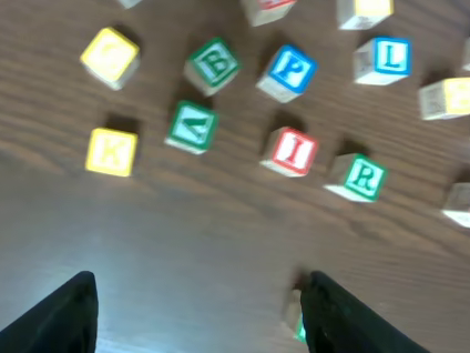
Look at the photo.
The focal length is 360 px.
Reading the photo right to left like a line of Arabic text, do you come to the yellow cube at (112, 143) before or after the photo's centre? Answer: After
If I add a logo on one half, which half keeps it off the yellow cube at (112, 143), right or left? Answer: Right
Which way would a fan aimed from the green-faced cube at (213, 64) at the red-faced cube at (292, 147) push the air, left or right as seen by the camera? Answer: Right
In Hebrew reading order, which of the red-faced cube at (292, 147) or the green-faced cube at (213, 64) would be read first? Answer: The red-faced cube
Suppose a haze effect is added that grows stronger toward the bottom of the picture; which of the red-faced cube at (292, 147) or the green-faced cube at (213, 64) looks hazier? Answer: The red-faced cube
